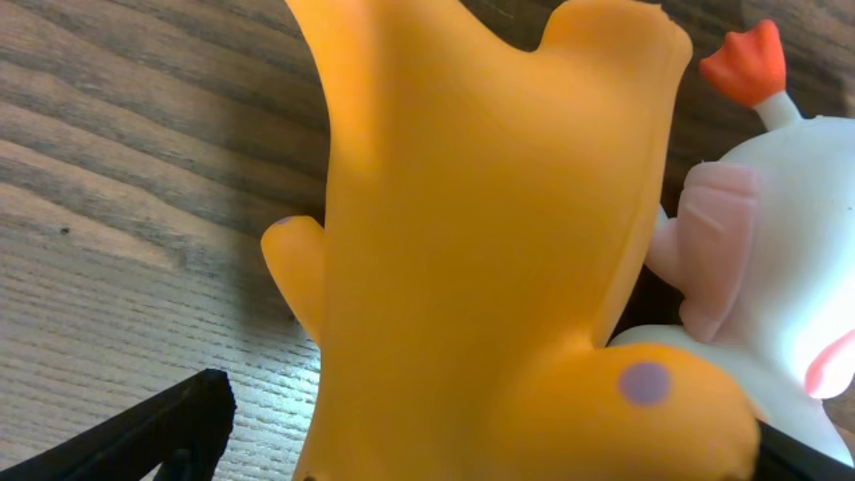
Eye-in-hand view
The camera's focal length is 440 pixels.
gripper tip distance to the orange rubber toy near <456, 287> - 0.04 meters.
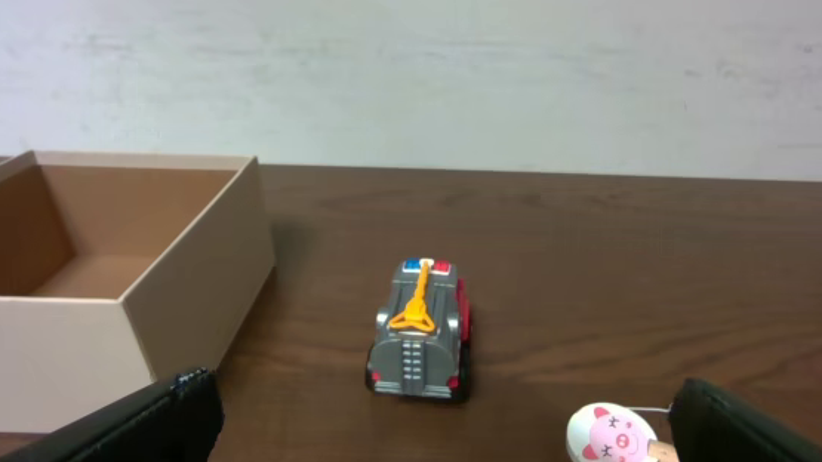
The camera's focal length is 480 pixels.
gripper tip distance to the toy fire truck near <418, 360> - 0.19 meters.
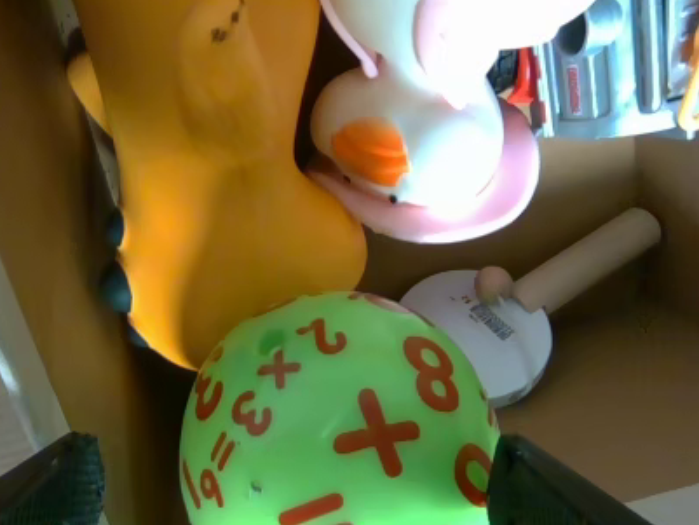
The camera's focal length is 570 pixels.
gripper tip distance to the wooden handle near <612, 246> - 0.15 meters.
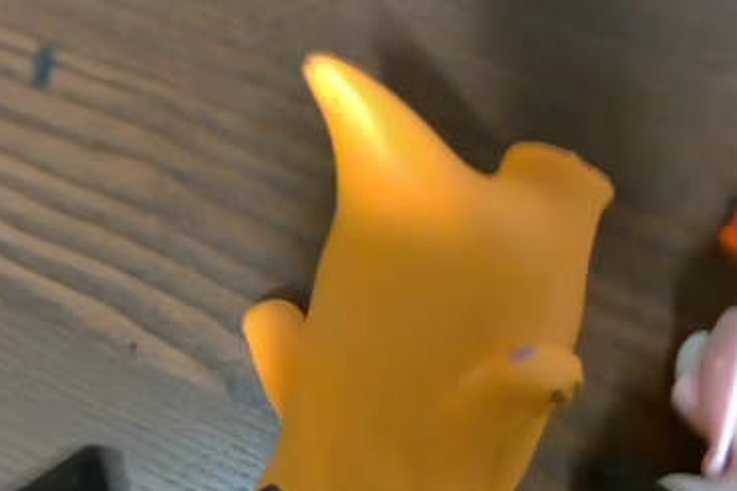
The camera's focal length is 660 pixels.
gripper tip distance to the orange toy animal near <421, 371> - 0.04 meters.
